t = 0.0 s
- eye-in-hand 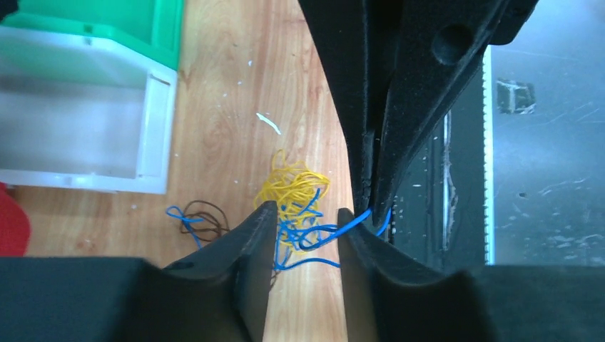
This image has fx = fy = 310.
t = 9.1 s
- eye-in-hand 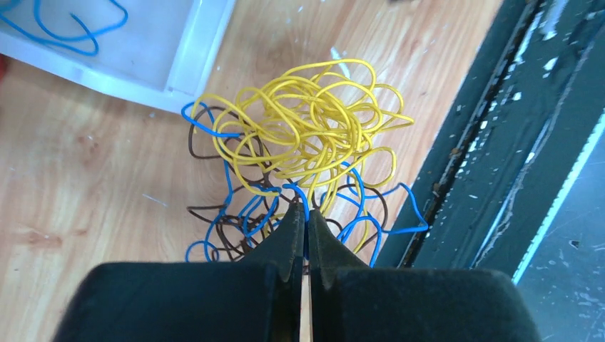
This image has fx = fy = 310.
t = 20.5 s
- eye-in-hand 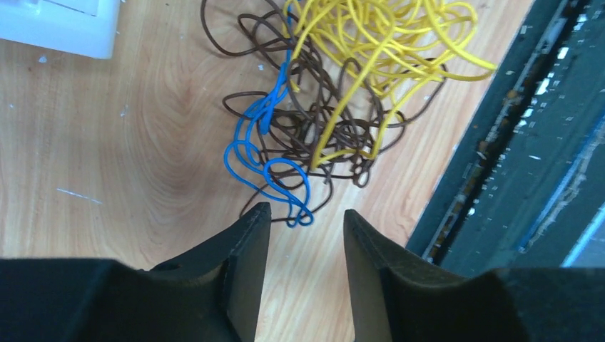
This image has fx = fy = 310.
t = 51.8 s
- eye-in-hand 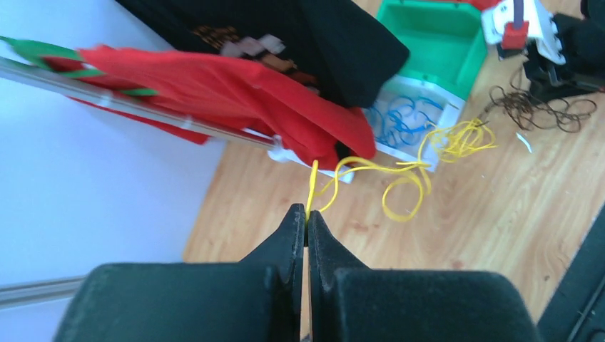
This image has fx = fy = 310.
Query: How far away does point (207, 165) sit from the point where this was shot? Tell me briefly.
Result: Maybe 77.9 centimeters.
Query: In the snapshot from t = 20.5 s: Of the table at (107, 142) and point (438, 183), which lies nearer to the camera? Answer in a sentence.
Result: That would be the table at (107, 142).
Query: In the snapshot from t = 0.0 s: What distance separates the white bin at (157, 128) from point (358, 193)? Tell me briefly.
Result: Around 23.3 centimeters, point to point.
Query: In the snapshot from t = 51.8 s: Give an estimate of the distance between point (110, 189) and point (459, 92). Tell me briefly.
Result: Just about 66.3 centimeters.
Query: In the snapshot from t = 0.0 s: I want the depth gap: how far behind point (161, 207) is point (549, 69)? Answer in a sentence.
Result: My estimate is 10.5 centimeters.
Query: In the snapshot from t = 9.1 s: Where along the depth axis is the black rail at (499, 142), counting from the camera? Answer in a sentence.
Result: I'd say 30.2 centimeters.
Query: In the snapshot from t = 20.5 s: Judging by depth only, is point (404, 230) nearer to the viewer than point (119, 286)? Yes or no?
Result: no
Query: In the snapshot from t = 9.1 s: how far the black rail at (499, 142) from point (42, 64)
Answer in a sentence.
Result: It comes to 36.0 centimeters.
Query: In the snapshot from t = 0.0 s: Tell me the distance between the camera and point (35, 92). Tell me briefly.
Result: Estimated at 29.7 centimeters.
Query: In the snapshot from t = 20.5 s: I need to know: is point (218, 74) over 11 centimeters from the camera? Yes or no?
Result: yes
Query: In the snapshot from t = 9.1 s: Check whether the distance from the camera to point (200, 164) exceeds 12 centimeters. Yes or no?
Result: yes
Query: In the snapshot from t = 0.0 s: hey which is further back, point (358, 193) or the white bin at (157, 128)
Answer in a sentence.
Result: The white bin at (157, 128) is deeper.
